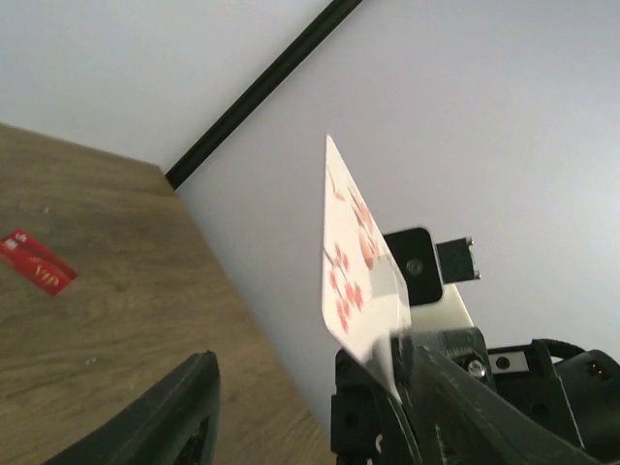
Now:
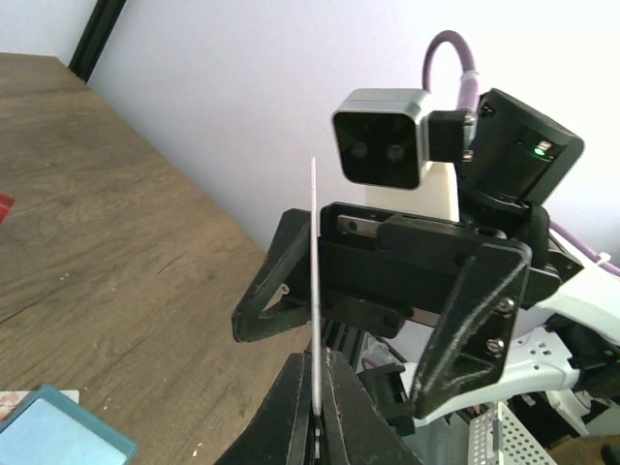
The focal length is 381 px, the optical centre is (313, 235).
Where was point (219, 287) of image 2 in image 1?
[238, 413]
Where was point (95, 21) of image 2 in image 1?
[199, 145]
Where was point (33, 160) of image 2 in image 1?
[107, 243]
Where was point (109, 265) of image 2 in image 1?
[137, 360]
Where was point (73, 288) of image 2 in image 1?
[94, 375]
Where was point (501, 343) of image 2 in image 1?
moved
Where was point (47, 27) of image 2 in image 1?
[161, 143]
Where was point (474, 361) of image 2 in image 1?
moved
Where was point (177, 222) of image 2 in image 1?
[215, 332]
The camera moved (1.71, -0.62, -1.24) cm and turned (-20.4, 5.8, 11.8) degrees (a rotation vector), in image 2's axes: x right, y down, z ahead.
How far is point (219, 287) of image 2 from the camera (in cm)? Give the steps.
In image 1: (238, 413)
Lens distortion: small
Corrected for the turn = (238, 413) rotated by (20.4, -5.8, -11.8) degrees = (228, 283)
Parallax in x = 228 - 219 = 9 px, too small to triangulate
Estimated depth: about 59.4 cm
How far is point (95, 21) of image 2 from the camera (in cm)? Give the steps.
In image 1: (199, 145)
Lens distortion: small
Corrected for the turn = (199, 145) rotated by (20.4, -5.8, -11.8) degrees = (98, 12)
Parallax in y = 12 - 21 = -9 px, too small to triangulate
Estimated depth: about 72.1 cm
